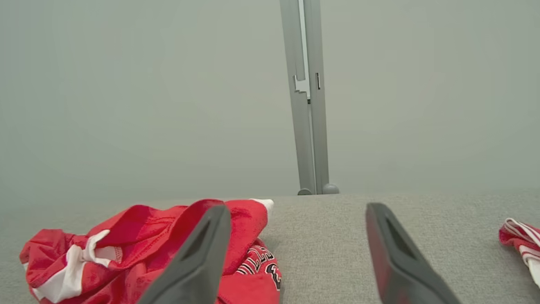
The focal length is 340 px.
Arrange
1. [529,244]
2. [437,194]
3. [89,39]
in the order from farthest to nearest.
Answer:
1. [89,39]
2. [437,194]
3. [529,244]

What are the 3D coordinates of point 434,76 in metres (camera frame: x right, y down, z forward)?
(0.339, -0.156, 0.705)

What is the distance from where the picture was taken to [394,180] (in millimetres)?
790

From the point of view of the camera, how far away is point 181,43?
0.774 m

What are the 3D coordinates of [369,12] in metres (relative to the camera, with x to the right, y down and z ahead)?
(0.199, -0.276, 0.696)

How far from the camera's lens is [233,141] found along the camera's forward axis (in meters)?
0.823

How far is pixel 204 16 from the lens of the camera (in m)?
0.747

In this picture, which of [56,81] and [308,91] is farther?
[56,81]

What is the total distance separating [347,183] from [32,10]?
2.699 ft

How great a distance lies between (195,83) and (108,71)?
20.9cm

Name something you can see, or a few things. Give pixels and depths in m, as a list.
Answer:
- garment (133, 271): 0.275 m

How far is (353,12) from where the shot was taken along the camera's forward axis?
2.301 ft

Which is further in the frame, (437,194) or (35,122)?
(35,122)

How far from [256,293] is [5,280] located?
0.311 m

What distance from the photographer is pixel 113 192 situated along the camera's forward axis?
0.926 m

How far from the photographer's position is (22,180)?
97.3 centimetres

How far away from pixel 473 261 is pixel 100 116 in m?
0.846

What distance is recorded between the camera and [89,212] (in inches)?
21.00
